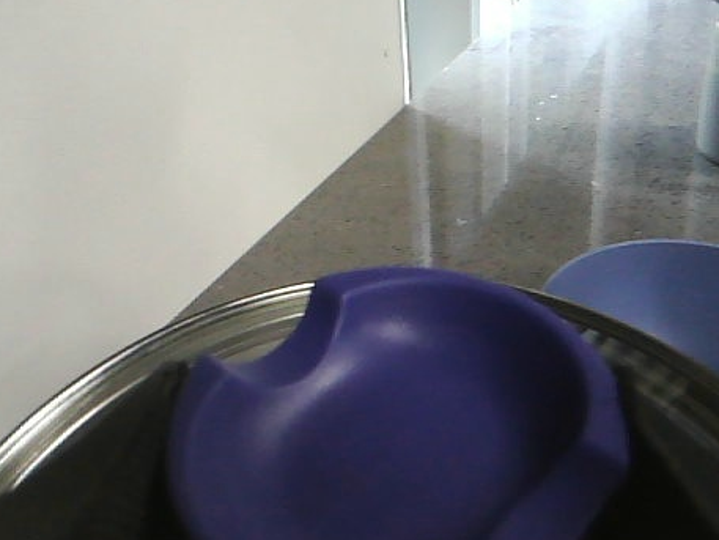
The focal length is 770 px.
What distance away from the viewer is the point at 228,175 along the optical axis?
52.0 centimetres

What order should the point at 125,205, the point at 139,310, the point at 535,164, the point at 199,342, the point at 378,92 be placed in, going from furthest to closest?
the point at 378,92 → the point at 535,164 → the point at 139,310 → the point at 125,205 → the point at 199,342

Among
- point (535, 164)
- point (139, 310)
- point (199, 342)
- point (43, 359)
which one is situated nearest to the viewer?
point (199, 342)

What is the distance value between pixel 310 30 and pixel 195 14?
0.136m

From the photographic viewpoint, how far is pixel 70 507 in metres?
0.087

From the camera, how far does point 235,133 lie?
0.517 metres

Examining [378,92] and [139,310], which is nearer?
[139,310]

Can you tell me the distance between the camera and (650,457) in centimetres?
9.9

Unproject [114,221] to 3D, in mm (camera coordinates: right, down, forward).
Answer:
(-135, -27, 433)

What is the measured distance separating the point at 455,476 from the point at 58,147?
33.9cm

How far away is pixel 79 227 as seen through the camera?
411 mm

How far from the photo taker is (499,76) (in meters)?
0.803

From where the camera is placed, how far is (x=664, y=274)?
42.2cm

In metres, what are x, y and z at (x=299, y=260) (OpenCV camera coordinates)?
(-0.041, -0.007, 0.541)

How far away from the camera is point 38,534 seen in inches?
3.14

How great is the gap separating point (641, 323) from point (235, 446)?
0.368 m

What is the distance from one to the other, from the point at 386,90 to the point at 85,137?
37.3 centimetres

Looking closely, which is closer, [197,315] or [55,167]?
[197,315]

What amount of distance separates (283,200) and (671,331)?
29.5 centimetres

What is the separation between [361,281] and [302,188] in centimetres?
50.0

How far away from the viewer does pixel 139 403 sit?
104 mm

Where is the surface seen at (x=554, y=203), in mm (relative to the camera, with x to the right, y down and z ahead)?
(149, -50, 585)

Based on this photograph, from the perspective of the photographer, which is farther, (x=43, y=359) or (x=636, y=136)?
(x=636, y=136)
